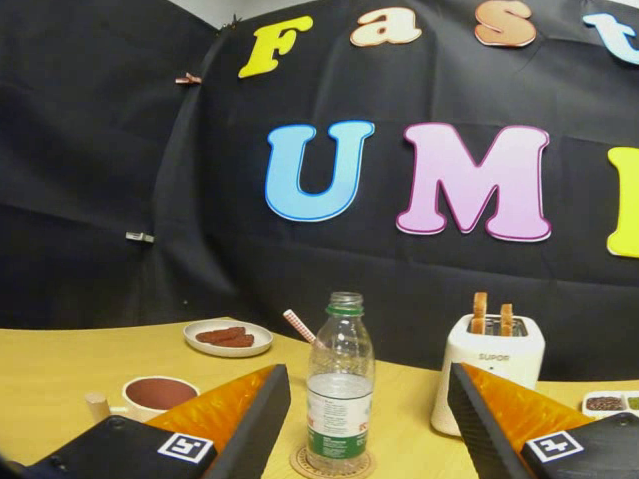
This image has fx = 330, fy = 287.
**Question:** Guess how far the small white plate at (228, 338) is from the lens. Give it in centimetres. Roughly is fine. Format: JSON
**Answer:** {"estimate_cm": 69}

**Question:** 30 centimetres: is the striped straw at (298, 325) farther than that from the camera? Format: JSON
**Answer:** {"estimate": true}

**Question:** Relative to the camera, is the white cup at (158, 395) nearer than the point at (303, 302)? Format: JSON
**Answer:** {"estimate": true}

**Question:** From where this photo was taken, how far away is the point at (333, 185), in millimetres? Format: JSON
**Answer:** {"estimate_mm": 833}

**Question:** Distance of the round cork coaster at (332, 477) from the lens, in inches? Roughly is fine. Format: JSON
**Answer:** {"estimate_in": 10}

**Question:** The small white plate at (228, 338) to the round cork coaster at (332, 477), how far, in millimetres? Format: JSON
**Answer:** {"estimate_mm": 494}

